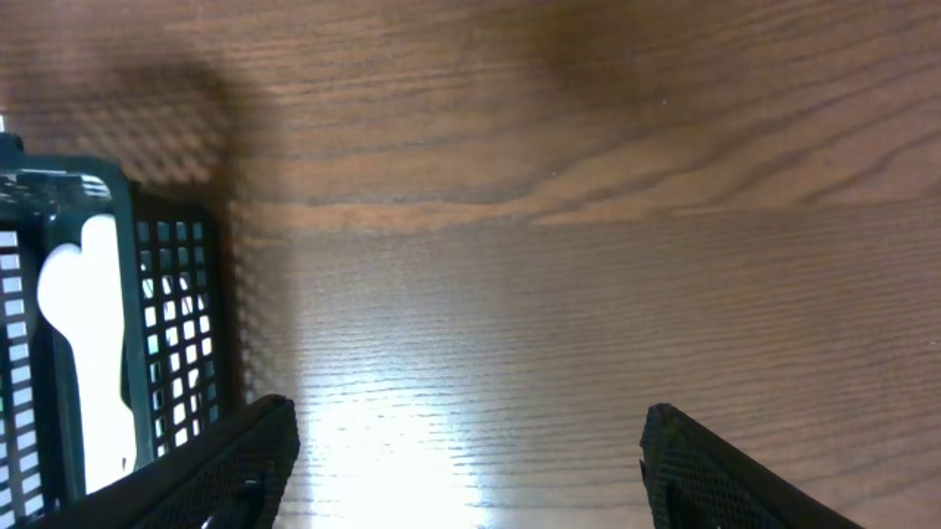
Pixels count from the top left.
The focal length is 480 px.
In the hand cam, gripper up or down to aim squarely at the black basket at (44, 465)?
Down.
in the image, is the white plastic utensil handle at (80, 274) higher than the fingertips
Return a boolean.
True.
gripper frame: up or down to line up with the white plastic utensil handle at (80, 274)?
Down.
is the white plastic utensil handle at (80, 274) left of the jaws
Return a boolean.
True
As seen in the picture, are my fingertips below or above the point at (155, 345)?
Below.
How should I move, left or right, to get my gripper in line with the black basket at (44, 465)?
Left.
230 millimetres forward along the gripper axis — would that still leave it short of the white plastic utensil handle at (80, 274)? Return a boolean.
False
